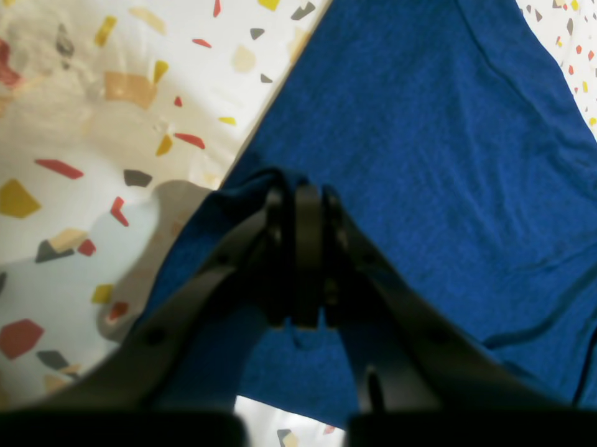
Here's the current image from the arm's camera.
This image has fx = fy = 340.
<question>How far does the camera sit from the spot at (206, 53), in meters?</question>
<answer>0.155</answer>
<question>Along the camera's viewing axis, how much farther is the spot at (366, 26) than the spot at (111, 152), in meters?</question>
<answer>0.054</answer>
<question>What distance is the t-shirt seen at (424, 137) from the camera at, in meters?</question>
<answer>0.216</answer>
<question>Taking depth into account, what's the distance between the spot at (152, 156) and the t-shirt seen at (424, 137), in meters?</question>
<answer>0.162</answer>
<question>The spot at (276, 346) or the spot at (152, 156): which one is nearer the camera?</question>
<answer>spot at (152, 156)</answer>
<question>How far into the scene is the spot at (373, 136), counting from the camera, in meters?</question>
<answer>0.199</answer>
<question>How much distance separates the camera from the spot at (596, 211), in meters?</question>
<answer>0.321</answer>
